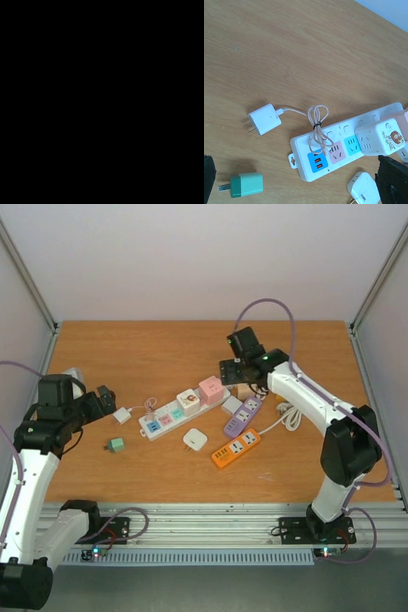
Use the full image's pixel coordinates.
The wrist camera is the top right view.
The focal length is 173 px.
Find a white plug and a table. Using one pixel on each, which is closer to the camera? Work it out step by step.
White plug: at (264, 120), depth ≈ 28.9 cm
Table: at (220, 53), depth ≈ 31.9 cm
Compare the depths: 28.9 < 31.9
Closer to the camera: white plug
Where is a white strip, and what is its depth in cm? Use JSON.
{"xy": [347, 141], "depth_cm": 33.6}
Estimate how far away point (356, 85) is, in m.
0.423
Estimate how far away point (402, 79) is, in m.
0.495
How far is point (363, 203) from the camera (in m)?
0.328
